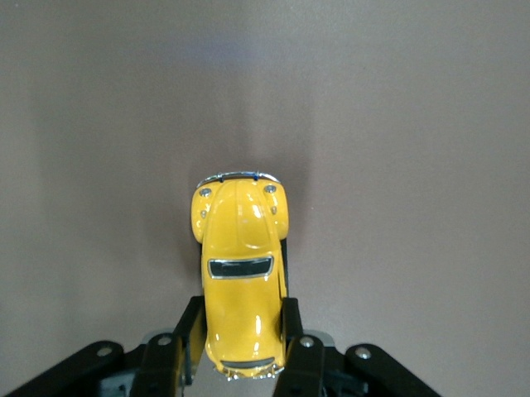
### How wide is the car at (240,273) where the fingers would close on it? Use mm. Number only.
39

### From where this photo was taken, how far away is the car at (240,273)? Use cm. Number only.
14.1

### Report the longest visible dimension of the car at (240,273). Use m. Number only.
0.096

